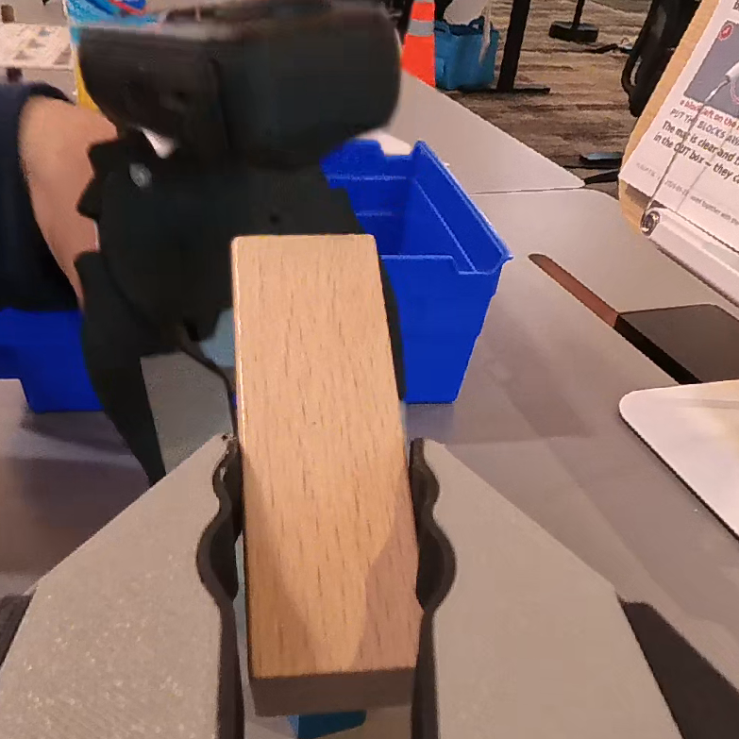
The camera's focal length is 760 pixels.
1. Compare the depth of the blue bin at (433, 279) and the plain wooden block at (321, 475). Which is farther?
The blue bin.
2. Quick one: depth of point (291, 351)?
Around 14.4 centimeters.
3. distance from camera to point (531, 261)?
Around 72.0 centimeters.
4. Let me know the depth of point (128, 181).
Around 22.5 centimeters.
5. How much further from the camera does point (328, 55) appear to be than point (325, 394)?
Around 2.1 centimeters.
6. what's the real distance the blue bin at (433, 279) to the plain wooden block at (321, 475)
Around 32.3 centimeters.
